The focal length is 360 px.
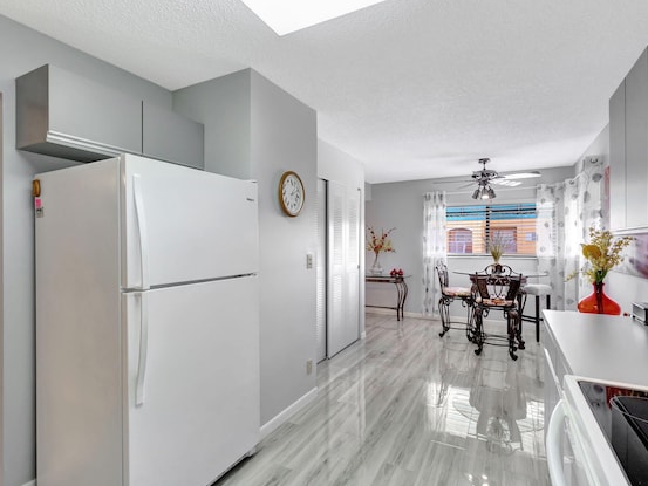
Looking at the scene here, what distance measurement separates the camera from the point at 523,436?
8.25 feet

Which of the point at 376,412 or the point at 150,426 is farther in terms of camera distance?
the point at 376,412

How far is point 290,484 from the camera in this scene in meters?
2.02

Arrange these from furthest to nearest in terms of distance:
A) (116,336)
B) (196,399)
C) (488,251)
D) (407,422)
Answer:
(488,251)
(407,422)
(196,399)
(116,336)

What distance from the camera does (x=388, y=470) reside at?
2.15m

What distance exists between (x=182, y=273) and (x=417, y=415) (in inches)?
84.8

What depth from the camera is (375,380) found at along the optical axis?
3.56 metres

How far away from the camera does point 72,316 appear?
1.72m

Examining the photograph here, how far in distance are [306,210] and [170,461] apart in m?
1.97

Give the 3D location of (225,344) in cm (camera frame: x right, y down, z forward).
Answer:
(-56, 58, 201)

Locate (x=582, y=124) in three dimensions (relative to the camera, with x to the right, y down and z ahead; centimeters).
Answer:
(246, -113, 344)

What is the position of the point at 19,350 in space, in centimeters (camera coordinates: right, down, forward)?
(-160, 56, 185)

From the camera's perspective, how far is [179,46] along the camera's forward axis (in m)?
2.10

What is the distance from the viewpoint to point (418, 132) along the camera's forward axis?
12.1ft

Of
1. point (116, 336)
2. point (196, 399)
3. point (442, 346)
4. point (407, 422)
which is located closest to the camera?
point (116, 336)

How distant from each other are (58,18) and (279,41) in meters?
1.14

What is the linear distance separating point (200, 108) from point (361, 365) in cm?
302

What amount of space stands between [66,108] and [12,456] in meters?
1.80

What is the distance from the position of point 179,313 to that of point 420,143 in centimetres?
330

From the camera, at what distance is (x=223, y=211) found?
201 centimetres

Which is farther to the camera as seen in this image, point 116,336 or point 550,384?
point 550,384

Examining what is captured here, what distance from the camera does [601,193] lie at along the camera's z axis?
3619 mm

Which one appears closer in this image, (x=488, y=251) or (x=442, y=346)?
(x=442, y=346)
